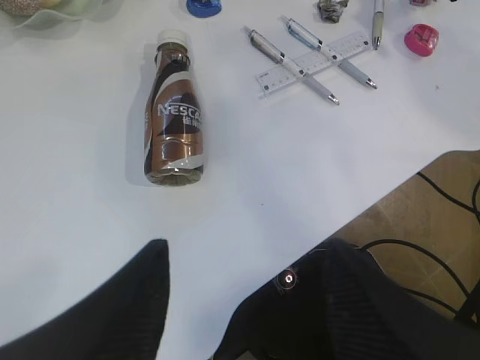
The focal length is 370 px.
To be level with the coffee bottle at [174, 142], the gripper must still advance 9.1 in.
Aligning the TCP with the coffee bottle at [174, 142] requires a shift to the left.
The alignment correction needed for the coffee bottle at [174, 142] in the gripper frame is 2.6 in left and 1.1 in down.
